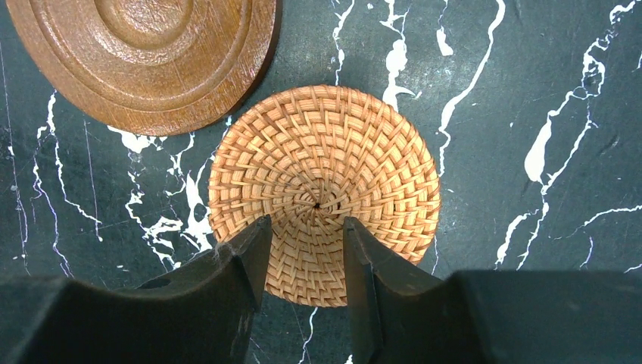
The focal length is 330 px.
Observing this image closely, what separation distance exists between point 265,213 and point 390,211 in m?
0.057

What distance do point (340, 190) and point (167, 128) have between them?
0.079 metres

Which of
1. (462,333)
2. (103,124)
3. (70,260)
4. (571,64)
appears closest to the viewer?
(462,333)

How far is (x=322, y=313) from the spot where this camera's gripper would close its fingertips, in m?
0.057

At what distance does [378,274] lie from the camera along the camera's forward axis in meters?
0.080

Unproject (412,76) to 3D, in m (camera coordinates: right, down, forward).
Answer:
(0.038, -0.046, 0.137)

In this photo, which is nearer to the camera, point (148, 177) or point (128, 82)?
point (128, 82)

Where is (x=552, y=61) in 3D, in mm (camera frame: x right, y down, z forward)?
(94, -50, 132)

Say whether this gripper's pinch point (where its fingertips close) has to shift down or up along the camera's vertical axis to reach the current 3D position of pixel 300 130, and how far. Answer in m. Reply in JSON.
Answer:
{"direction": "up", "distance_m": 0.041}

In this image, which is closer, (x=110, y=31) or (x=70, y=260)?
(x=110, y=31)

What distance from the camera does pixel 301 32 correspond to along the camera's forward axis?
13.6cm

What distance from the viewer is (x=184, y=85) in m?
0.136

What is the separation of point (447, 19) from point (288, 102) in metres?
0.072

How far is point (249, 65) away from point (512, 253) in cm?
14.8

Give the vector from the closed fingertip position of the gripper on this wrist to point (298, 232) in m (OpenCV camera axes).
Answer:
(-0.003, 0.005, 0.007)

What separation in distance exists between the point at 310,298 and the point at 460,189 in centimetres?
9.0

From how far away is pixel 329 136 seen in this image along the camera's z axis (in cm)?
14.0

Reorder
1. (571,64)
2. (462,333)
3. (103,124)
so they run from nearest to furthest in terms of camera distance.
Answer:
(462,333) → (571,64) → (103,124)

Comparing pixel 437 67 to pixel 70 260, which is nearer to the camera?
pixel 437 67

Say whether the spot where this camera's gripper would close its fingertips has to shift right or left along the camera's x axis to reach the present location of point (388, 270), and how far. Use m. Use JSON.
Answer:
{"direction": "right", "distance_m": 0.025}

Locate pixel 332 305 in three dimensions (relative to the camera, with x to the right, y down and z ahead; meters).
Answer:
(0.006, 0.061, 0.167)

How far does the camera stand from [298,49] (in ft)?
0.451

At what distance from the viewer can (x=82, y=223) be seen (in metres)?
0.169

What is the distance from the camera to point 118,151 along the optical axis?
6.14 inches

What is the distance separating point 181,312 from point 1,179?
178mm

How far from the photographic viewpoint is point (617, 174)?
0.143 metres

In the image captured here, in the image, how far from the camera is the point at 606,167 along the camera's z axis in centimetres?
14.2
